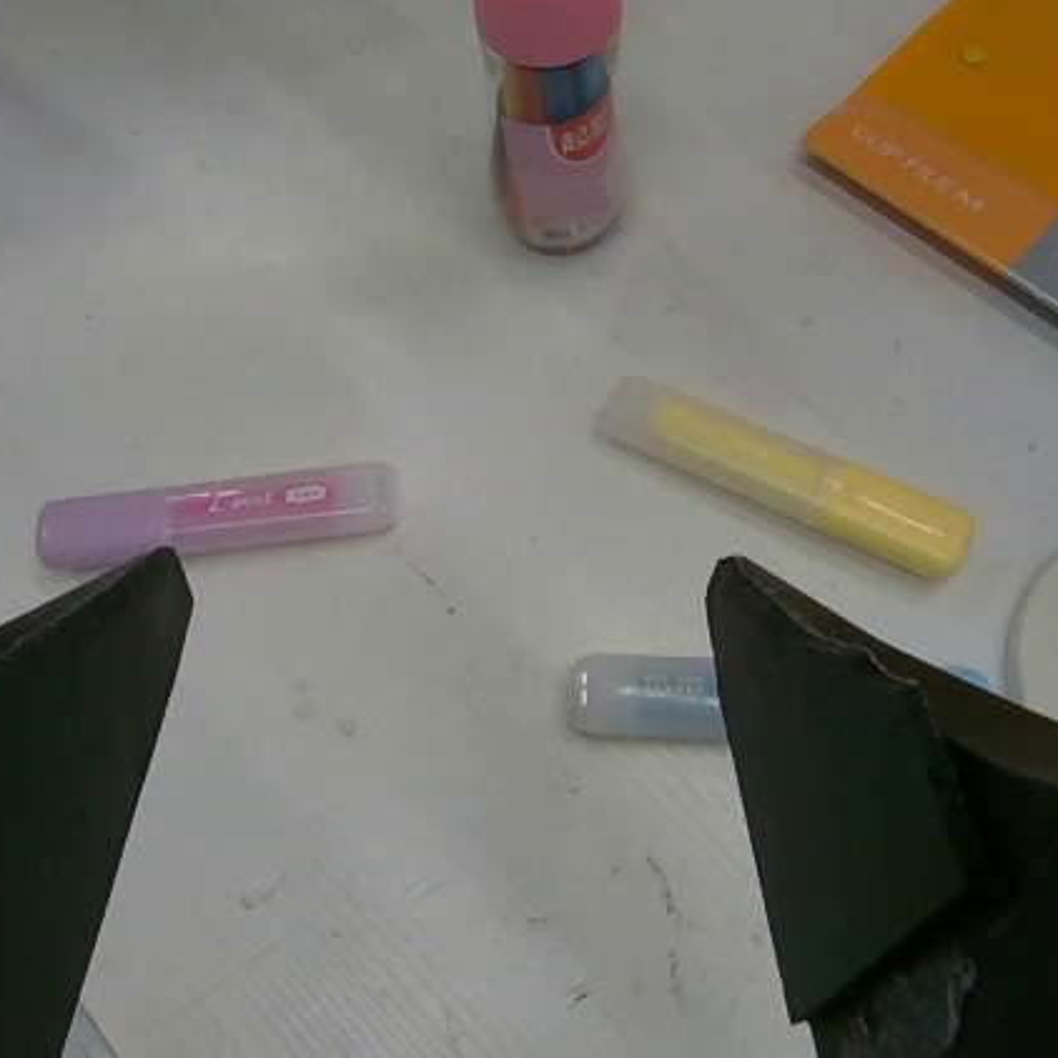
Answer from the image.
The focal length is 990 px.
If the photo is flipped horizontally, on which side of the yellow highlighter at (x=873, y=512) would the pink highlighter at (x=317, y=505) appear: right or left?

right

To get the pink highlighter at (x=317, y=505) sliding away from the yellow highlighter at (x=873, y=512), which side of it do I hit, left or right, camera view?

right

